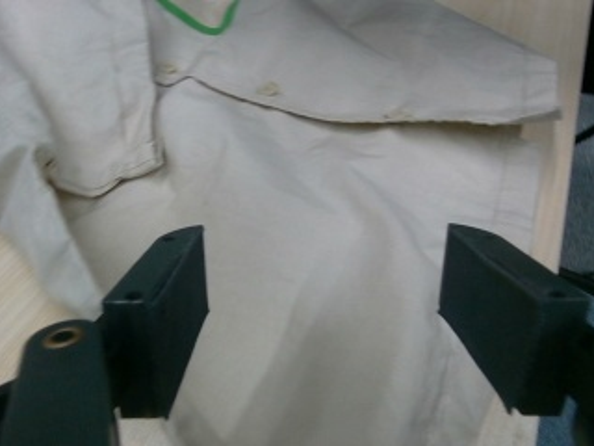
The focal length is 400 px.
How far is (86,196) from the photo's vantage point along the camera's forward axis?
20.5cm

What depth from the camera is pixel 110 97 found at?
24.3 cm

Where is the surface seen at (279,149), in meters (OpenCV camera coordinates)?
(-0.010, -0.040, 0.222)

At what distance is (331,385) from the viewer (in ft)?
0.49

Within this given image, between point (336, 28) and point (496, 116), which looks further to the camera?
point (336, 28)

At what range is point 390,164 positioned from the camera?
0.21 m

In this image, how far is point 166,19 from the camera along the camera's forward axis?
12.27 inches

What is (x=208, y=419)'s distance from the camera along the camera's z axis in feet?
0.47

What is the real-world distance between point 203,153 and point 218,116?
31 millimetres

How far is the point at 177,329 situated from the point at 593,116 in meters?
1.53

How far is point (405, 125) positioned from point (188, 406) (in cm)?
18.1

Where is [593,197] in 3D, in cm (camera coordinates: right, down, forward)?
(78.8, -6.7, 107.2)

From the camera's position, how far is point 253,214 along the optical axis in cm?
19.6

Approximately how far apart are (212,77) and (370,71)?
0.338 feet

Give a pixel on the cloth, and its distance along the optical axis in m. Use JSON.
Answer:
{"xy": [336, 307], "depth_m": 0.167}

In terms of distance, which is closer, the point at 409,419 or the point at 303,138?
the point at 409,419

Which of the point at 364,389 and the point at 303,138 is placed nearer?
the point at 364,389

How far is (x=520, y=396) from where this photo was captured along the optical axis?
0.240 feet
